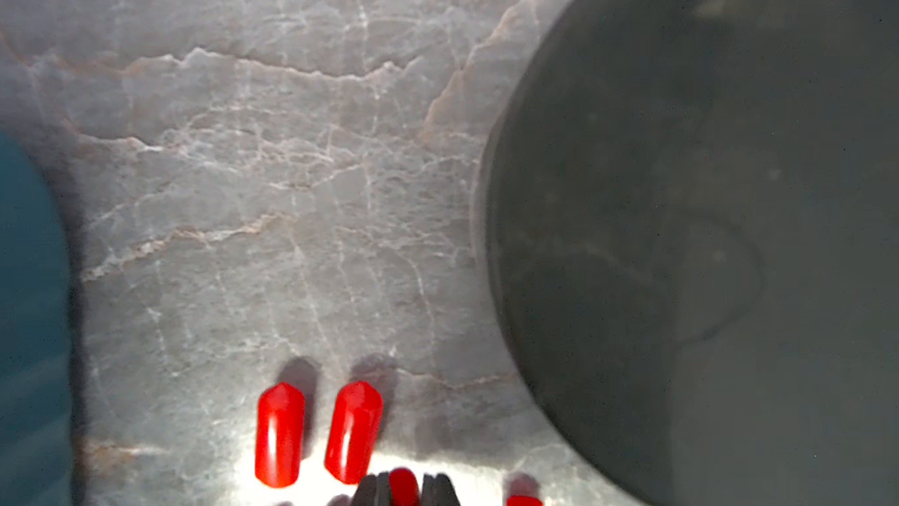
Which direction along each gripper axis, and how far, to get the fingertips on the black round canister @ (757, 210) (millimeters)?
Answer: right by 37, up by 70, back by 18
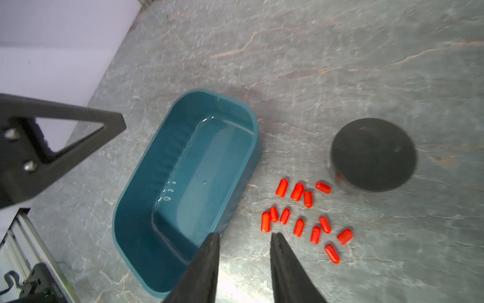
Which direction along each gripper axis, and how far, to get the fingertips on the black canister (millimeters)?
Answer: right by 123, up by 9, forward by 81
